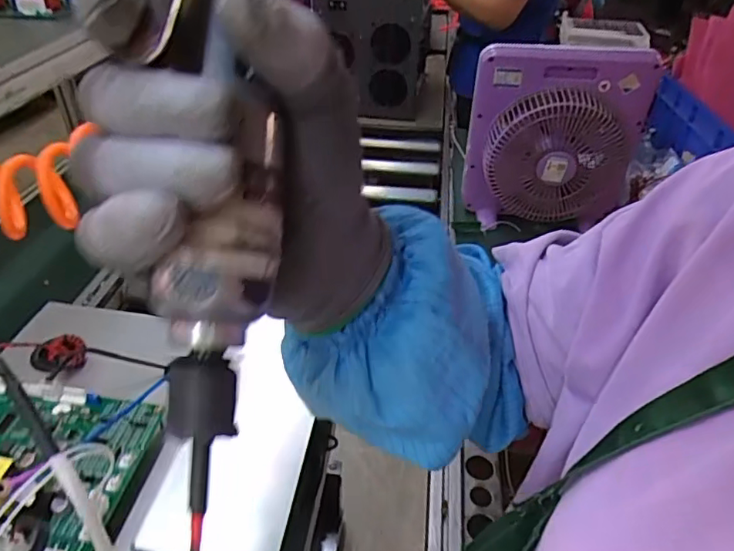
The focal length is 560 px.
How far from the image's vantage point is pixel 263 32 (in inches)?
5.87

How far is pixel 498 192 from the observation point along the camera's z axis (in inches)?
42.27

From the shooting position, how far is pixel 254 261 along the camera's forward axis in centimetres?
16.7

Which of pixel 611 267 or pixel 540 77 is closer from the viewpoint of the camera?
pixel 611 267

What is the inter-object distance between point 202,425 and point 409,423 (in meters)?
0.11

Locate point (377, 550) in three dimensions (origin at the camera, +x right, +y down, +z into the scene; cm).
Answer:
(1.2, 31.9, 65.0)

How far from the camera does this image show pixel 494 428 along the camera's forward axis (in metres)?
0.33

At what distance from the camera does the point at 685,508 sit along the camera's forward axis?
0.633 feet

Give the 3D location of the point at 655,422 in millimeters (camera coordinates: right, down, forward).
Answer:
(113, 58, 220)

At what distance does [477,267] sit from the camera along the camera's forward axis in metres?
0.33

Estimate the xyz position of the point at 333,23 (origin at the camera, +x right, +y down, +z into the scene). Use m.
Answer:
(-0.083, -0.621, 1.384)

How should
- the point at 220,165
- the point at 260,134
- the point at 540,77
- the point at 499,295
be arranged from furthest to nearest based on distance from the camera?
1. the point at 540,77
2. the point at 499,295
3. the point at 260,134
4. the point at 220,165

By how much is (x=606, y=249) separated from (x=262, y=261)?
17.7 centimetres

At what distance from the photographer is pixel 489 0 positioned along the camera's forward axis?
4.634 ft

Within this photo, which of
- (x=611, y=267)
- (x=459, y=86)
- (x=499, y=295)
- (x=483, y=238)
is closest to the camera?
(x=611, y=267)

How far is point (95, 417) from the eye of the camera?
42.0 cm

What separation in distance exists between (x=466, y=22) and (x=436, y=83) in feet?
1.60

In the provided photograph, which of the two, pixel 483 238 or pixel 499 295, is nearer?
pixel 499 295

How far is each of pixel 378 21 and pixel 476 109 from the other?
0.51 metres

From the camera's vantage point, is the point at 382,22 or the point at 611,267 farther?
the point at 382,22

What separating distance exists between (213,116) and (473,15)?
4.653ft

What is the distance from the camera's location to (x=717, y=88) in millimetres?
1386

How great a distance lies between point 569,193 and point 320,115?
0.98m
